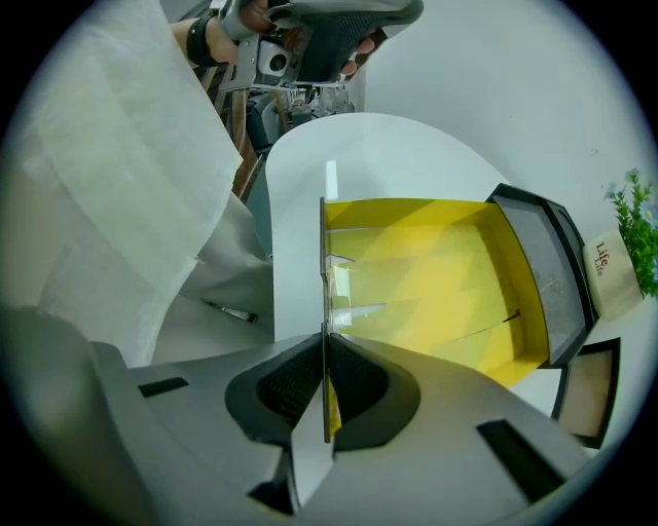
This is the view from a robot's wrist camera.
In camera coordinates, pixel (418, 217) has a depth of 16.8 centimetres.
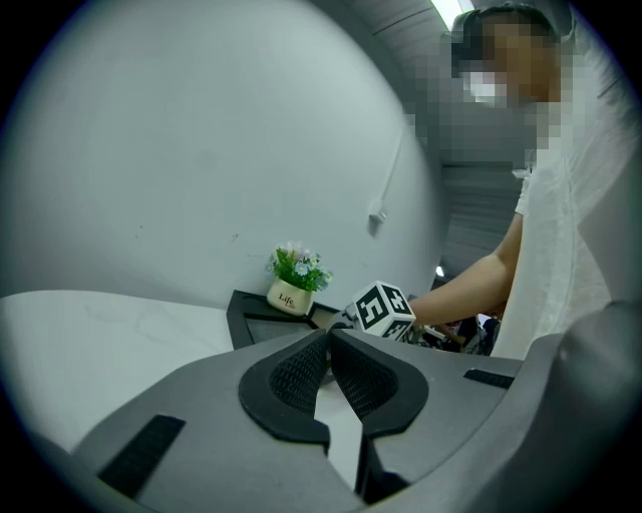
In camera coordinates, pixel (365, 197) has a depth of 66.5 centimetres.
